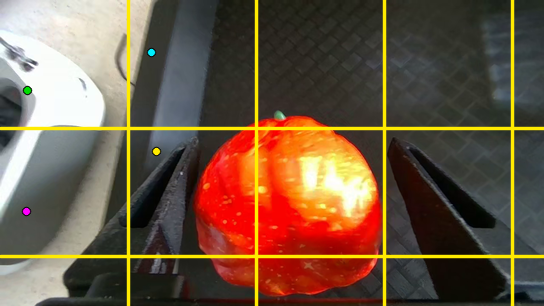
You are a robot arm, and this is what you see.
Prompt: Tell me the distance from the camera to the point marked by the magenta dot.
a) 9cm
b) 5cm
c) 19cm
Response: c

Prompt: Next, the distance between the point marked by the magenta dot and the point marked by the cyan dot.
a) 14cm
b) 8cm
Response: a

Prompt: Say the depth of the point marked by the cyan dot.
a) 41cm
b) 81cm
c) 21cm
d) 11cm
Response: c

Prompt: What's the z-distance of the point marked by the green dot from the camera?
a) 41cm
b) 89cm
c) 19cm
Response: c

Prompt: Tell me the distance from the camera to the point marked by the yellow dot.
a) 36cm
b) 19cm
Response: b

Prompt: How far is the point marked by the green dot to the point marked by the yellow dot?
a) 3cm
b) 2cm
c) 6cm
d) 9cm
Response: d

